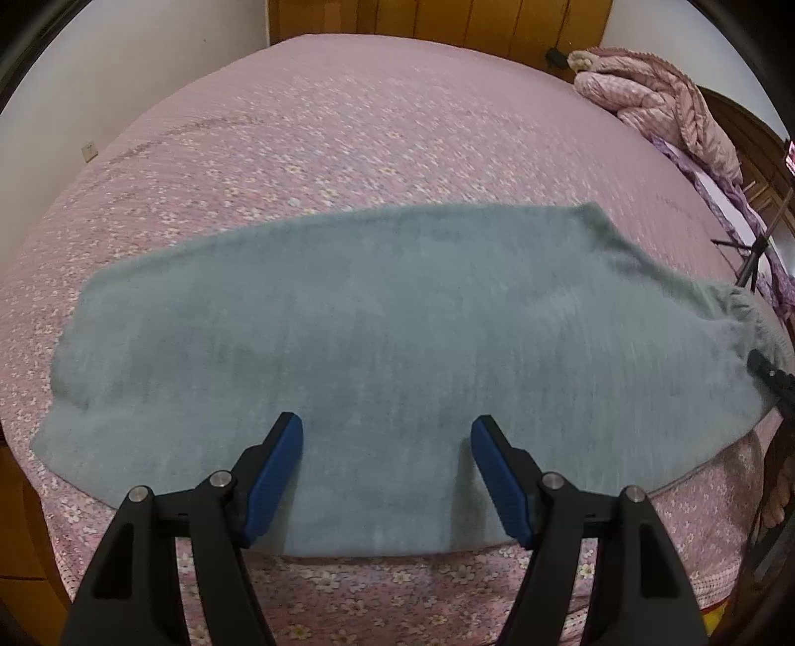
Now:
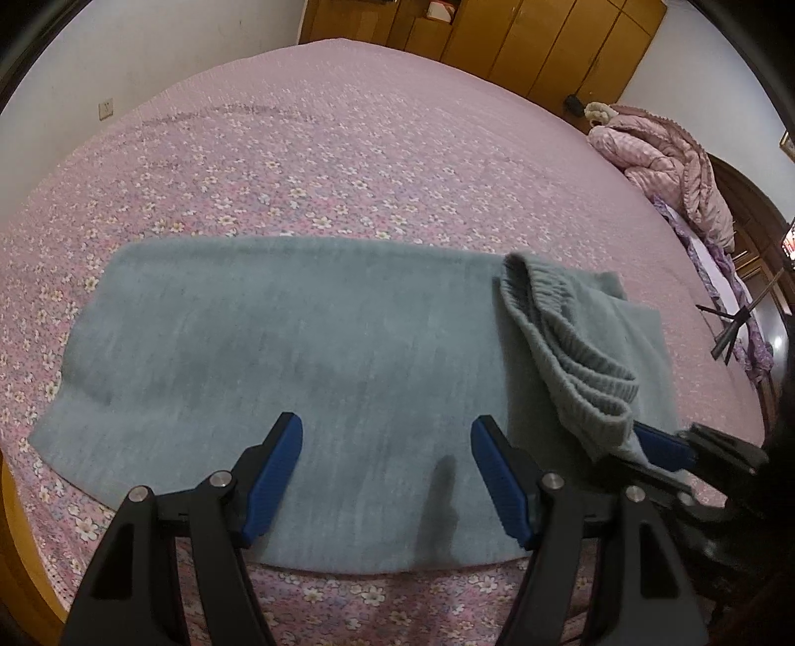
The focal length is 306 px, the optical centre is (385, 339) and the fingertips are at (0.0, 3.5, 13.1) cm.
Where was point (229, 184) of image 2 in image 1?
[174, 199]
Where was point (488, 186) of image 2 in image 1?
[439, 140]
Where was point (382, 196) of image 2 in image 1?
[315, 174]
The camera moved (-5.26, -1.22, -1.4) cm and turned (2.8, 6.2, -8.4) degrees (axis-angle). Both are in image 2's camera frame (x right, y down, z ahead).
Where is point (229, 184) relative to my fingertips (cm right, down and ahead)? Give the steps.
Same point in image 1: (174, 199)
Lens distortion: too large to triangulate
Estimated depth ~ 18.0 cm
Right of the camera ~ -11.3 cm
Down from the camera ~ -11.3 cm
Offset = (right, down, depth) - fingertips = (-11.3, -11.3, 18.0) - (0.0, 3.5, 13.1) = (-11.3, -14.8, 4.9) cm
Would the fingertips close on that exact spot? no
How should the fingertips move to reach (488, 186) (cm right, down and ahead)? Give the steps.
Same point in image 1: (439, 140)
Lens distortion: noticeable, but triangulation still works here
Corrected for the turn = (439, 140) rotated by (-2.8, -6.2, 8.4) degrees = (430, 171)
Shift in x = 430 - 488 = -58 px
Pixels from centre = 430 - 385 = 45 px
Depth = (focal length * move right - pixels from centre * move ahead) / shift = (306 * (-5.26) - 45 * (-1.4)) / (-58) = (-1609.56 - (-63)) / (-58) = -1546.56 / (-58) = 26.7 cm
Right of the camera ~ 10.3 cm
Down from the camera ~ -15.4 cm
Offset = (right, down, depth) - fingertips = (10.3, -15.4, 26.7) - (0.0, 3.5, 13.1) = (10.3, -18.9, 13.6) cm
Would the fingertips close on that exact spot? no
